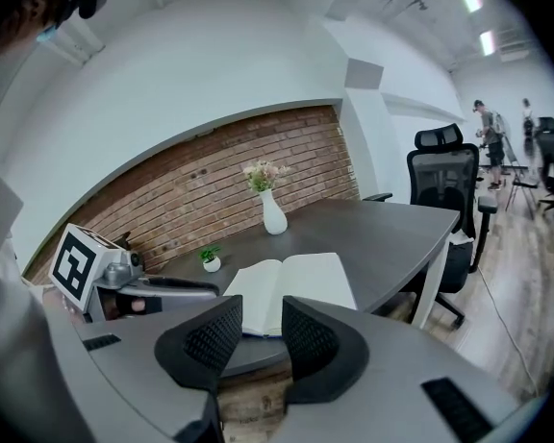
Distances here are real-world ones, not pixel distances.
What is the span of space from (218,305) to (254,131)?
0.99 m

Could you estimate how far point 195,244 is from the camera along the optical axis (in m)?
0.84

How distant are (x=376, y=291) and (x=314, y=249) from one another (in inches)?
8.76

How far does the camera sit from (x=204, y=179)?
806 mm

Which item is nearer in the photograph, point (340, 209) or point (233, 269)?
point (233, 269)

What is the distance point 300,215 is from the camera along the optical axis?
80.6cm

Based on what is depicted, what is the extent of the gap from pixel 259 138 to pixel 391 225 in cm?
85.2

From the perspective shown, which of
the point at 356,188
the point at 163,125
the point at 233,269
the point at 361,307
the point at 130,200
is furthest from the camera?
the point at 356,188

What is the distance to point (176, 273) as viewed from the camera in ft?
1.81

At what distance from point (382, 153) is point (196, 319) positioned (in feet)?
4.20

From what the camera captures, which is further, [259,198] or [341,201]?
[259,198]

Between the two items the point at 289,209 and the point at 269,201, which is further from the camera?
the point at 289,209

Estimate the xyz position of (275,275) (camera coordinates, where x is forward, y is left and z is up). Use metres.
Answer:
(0.333, 0.002, -0.128)

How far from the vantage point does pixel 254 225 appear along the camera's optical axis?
3.041ft

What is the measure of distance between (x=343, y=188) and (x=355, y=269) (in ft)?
3.04

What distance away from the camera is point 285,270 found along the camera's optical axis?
1.111 ft

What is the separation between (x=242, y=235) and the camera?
2.613ft

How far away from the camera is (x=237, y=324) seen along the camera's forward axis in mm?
91

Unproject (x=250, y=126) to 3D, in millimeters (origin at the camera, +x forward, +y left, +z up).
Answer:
(829, 160, 613)

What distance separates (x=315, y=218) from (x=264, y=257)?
33.3 cm

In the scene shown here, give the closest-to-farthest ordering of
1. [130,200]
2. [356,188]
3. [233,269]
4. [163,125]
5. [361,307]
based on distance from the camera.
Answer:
1. [361,307]
2. [233,269]
3. [163,125]
4. [130,200]
5. [356,188]

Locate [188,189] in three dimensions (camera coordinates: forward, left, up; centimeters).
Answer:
(78.7, 54.2, 19.9)

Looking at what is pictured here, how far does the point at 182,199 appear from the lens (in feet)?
2.58
